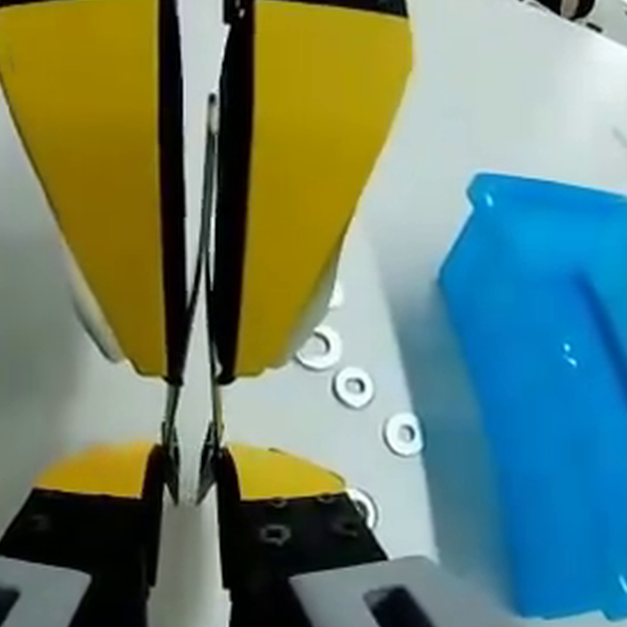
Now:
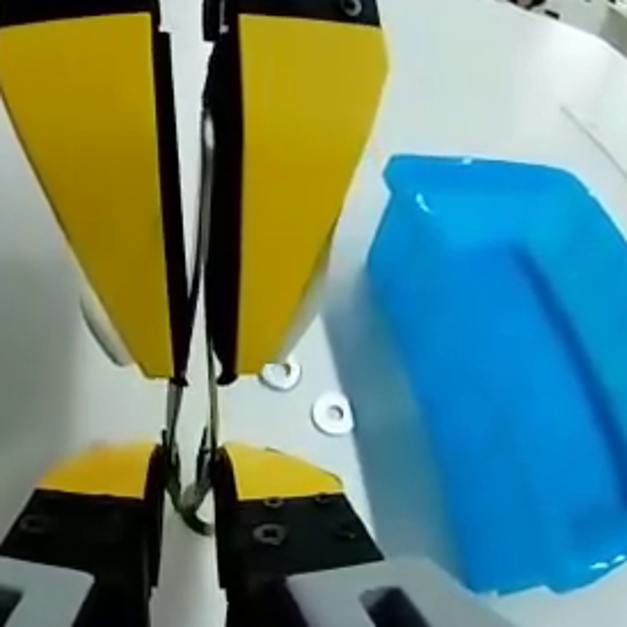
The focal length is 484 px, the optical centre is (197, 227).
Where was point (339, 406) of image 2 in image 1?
[411, 426]
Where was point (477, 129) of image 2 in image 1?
[536, 145]
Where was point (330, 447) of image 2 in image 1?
[399, 467]
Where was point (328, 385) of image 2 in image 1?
[401, 405]
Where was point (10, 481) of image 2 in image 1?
hidden
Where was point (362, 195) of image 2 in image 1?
[431, 207]
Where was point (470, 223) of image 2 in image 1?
[538, 245]
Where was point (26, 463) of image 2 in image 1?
hidden
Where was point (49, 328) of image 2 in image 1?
hidden
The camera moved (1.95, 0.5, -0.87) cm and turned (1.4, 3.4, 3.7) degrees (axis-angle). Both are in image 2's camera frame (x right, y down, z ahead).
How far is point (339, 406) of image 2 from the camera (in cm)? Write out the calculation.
Same point in image 1: (411, 426)
Lens distortion: too large to triangulate
Depth by eye ≈ 15.8 cm
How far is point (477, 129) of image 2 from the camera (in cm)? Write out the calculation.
Same point in image 1: (536, 145)
Lens distortion: too large to triangulate
Depth by eye ≈ 32.0 cm
